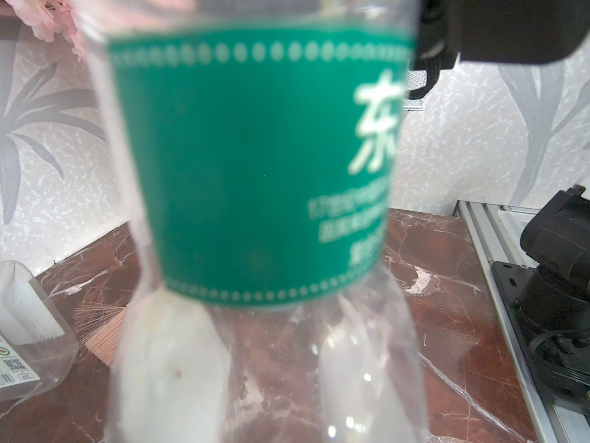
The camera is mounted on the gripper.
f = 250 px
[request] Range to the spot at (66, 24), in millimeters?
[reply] 300 millimeters
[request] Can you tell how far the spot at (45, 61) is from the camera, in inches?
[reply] 16.2 inches
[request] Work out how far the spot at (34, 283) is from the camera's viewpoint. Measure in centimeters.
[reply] 24.2 centimeters
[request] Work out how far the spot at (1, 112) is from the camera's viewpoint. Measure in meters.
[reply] 0.367 meters
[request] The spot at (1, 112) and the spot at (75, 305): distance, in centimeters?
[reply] 32.7 centimeters
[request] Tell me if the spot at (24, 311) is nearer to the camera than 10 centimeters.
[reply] no
